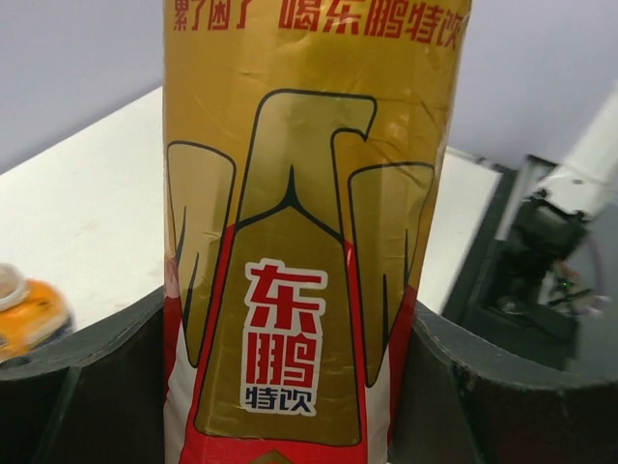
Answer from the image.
1. Where along the depth axis is the spot at (596, 352), counting from the camera in centimetres?
Somewhere near 54.0 cm.
2. Compute the depth difference, the spot at (502, 80) minus the spot at (412, 131). Report lengths in centimetres.
The gap is 66.8 cm.
3. Not the pixel distance, the real one: how far is the spot at (15, 105) from the spot at (596, 352) in centimetres?
Roughly 91.4 cm.
4. How far off is the spot at (506, 279) from whoever took this picture in centimetres?
Looks like 59.7 cm.
5. The spot at (603, 21) is less than 100 cm from camera, true? (yes/no)
Yes
6. How far away does the spot at (7, 188) sit from the point where this was shot in centimetres?
The spot at (7, 188) sits about 64.2 cm away.
